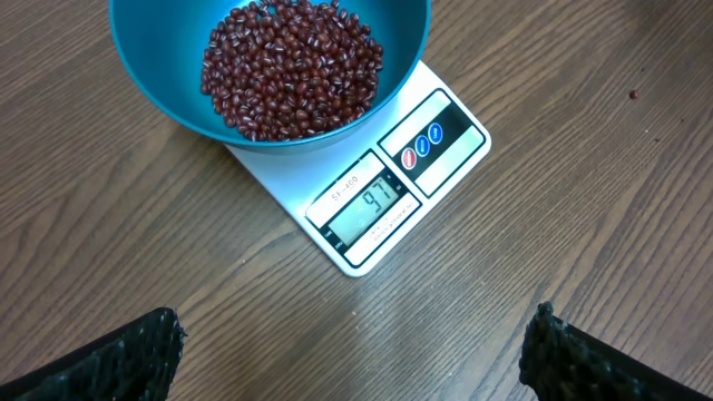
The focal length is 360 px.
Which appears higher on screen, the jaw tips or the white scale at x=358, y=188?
The white scale at x=358, y=188.

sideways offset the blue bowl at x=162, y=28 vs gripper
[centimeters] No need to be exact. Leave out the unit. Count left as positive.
12

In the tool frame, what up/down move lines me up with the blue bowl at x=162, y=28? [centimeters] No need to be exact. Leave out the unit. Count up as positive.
7

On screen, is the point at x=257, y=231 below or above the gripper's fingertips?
Above.

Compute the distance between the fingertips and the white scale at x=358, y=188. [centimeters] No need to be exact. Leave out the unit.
17

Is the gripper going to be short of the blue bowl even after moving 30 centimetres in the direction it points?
No.

